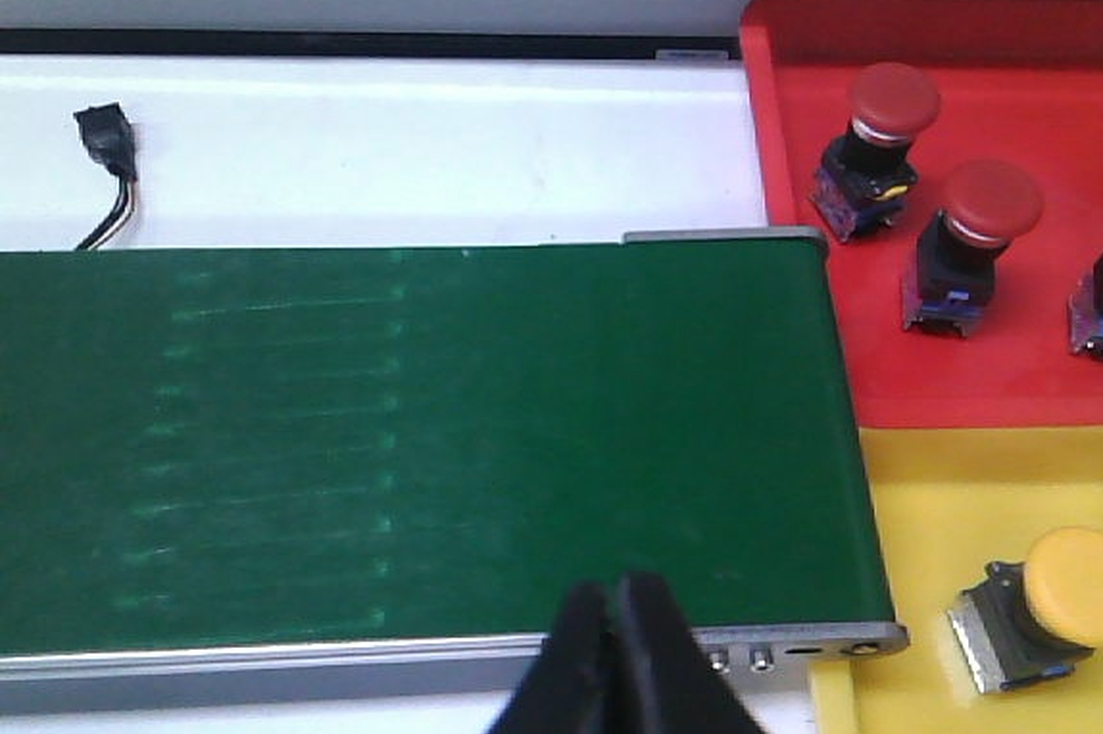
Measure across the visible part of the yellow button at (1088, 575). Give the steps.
Physical span ≈ 3.7 cm
Opposite edges: (1088, 529), (1088, 646)
Apparent span = 646 - 529 = 117 px
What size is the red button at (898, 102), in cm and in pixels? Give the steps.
Physical span ≈ 3.7 cm
Opposite edges: (857, 75), (931, 124)
Apparent span = √((931 - 857)² + (124 - 75)²) = 89 px
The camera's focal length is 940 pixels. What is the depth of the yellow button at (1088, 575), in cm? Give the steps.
Depth = focal length · physical span / apparent span = 940 · 3.7 / 117 = 29.7 cm
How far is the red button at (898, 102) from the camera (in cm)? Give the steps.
Depth = focal length · physical span / apparent span = 940 · 3.7 / 89 = 39.1 cm
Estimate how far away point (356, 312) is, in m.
0.341
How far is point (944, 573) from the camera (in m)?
0.370
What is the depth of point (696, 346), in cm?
34.0
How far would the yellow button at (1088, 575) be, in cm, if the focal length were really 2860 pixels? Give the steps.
Depth = focal length · physical span / apparent span = 2860 · 3.7 / 117 = 90.4 cm
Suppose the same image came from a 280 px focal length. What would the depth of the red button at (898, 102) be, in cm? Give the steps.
Depth = focal length · physical span / apparent span = 280 · 3.7 / 89 = 11.6 cm
